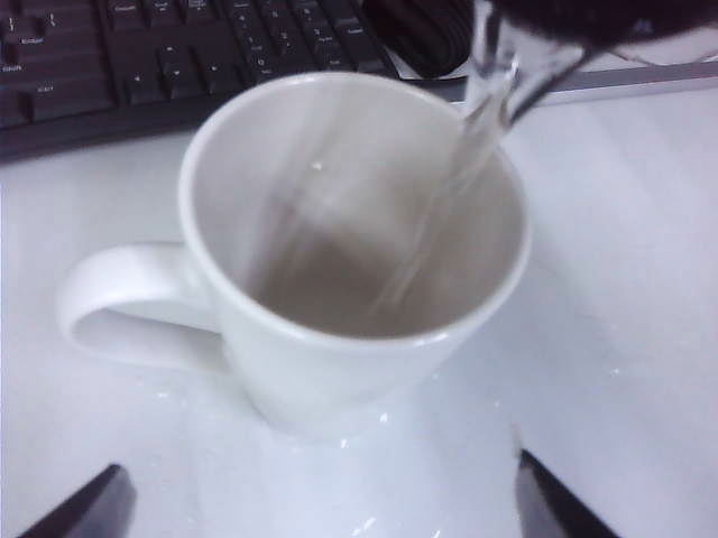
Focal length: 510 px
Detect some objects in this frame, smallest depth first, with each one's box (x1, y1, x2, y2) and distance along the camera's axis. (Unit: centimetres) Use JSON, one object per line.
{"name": "white mug", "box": [58, 73, 530, 437], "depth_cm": 16.8}
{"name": "black keyboard", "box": [0, 0, 397, 160], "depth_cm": 25.4}
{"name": "black computer mouse", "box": [362, 0, 473, 77], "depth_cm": 31.0}

